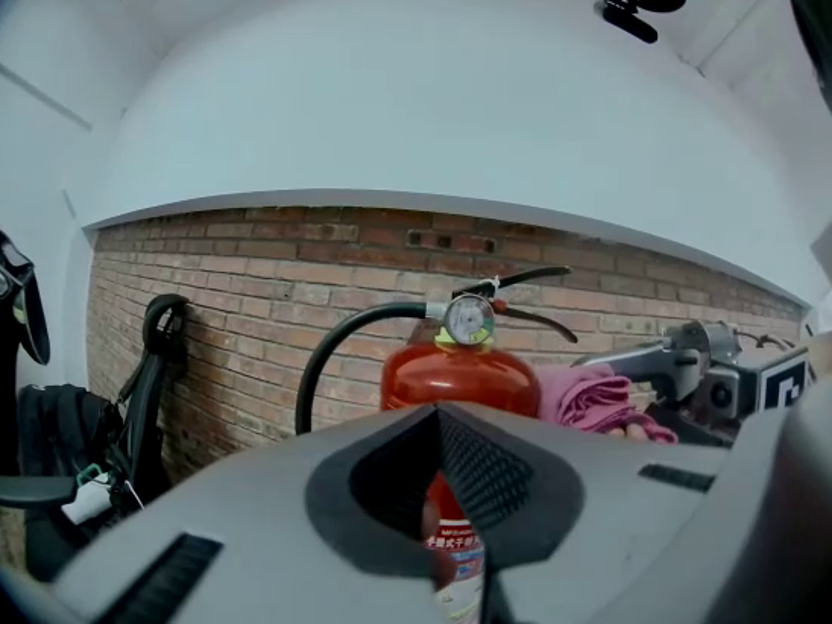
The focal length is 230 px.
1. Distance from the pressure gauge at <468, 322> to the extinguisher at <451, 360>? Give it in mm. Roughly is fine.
Around 30 mm.
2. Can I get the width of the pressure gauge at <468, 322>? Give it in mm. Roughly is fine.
Around 36 mm.
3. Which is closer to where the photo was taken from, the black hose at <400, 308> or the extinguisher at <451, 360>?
The extinguisher.
